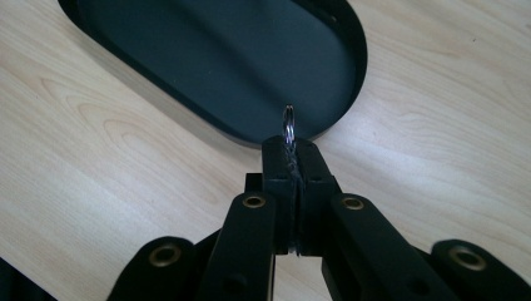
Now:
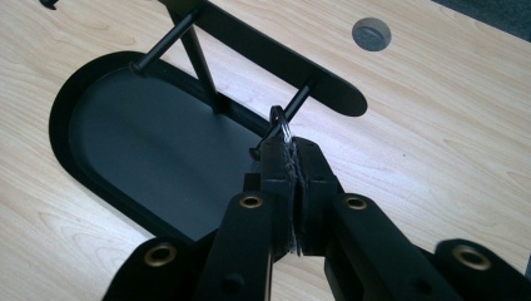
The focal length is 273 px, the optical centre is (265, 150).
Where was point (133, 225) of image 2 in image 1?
[147, 97]
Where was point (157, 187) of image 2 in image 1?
[176, 58]
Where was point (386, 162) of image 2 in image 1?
[450, 45]
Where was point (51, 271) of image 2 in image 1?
[54, 141]
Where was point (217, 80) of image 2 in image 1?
out of view
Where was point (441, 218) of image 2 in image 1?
[515, 112]
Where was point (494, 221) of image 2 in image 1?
out of view
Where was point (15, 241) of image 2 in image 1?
[15, 107]
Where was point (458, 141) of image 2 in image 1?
out of view
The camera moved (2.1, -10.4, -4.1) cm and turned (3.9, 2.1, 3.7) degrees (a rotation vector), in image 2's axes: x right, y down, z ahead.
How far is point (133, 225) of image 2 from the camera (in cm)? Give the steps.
Same point in image 1: (147, 97)
Lens distortion: small
Without the rotation = (147, 97) rotated by (-3.9, -2.1, -3.7) degrees = (134, 123)
Disparity in y = 123 - 225 = -102 px
Pixels from centre = 123 - 150 = -27 px
Depth = (focal length * move down - pixels from centre * move ahead) / disparity = (273 * (-10.4) - (-27) * (-4.1)) / (-102) = (-2839.2 - 110.7) / (-102) = -2949.9 / (-102) = 28.9 cm
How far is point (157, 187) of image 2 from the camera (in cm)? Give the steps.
Same point in image 1: (176, 58)
Lens distortion: small
Without the rotation = (176, 58) rotated by (-3.9, -2.1, -3.7) degrees = (162, 83)
Disparity in y = 83 - 187 = -104 px
Pixels from centre = 83 - 150 = -67 px
Depth = (focal length * move down - pixels from centre * move ahead) / disparity = (273 * (-10.4) - (-67) * (-4.1)) / (-104) = (-2839.2 - 274.7) / (-104) = -3113.9 / (-104) = 29.9 cm
